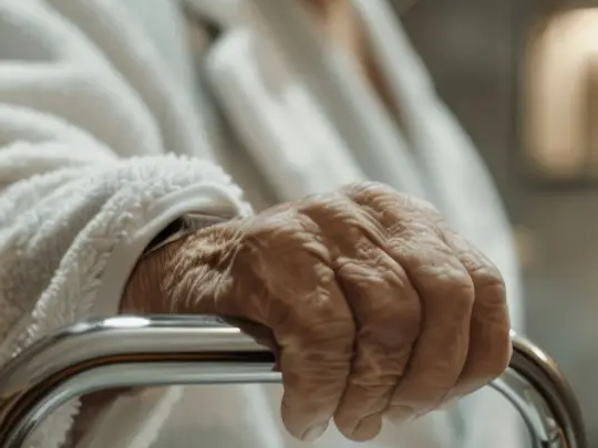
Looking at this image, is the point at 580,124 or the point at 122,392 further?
the point at 580,124

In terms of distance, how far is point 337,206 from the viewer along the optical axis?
40 cm

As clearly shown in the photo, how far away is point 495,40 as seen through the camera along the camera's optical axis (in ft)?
4.71

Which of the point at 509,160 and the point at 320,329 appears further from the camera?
the point at 509,160

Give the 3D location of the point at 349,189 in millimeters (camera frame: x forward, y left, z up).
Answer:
(420, -17, 11)

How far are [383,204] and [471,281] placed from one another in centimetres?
5

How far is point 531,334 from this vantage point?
4.68 ft

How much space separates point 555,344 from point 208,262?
1.05 m

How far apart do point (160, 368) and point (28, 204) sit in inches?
5.8

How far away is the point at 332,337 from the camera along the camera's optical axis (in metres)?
0.36

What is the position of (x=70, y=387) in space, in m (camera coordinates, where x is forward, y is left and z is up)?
(0.39, 0.07, -0.05)

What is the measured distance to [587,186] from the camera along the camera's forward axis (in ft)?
4.58

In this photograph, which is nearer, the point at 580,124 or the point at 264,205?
the point at 264,205

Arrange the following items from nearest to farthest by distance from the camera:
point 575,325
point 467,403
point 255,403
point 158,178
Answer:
1. point 158,178
2. point 255,403
3. point 467,403
4. point 575,325

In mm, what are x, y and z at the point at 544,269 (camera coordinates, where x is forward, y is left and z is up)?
(1415, -279, -52)

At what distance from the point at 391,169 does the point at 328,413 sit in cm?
41

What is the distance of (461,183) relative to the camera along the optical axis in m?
0.85

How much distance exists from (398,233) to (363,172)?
36cm

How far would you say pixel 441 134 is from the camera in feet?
2.86

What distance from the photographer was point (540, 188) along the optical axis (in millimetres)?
1415

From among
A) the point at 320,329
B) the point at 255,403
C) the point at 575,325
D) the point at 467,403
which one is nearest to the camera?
the point at 320,329

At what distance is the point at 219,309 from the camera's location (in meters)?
0.41
